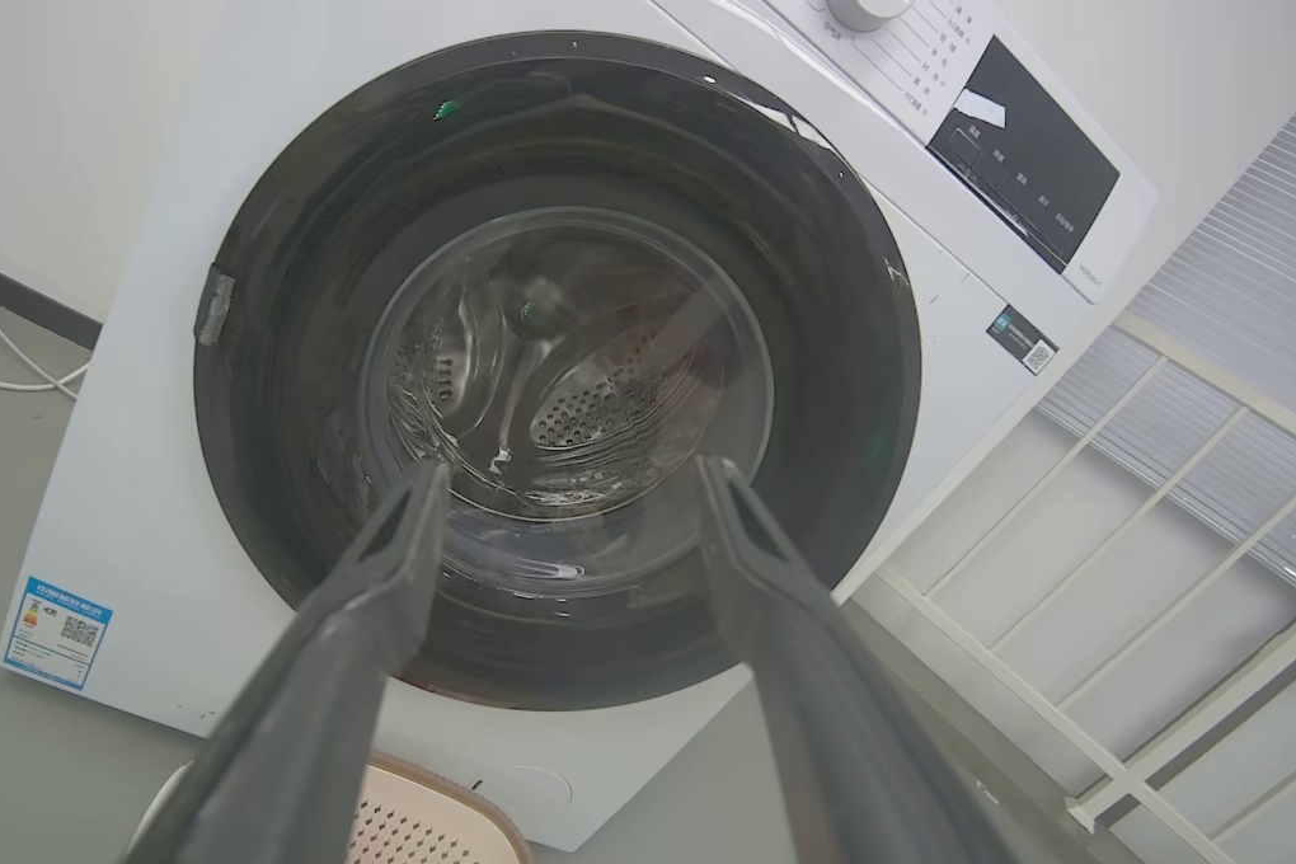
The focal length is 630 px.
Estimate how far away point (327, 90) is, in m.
0.363
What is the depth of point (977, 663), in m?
1.808
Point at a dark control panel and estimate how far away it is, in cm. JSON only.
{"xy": [1024, 164], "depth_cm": 42.4}
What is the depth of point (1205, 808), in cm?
149.7
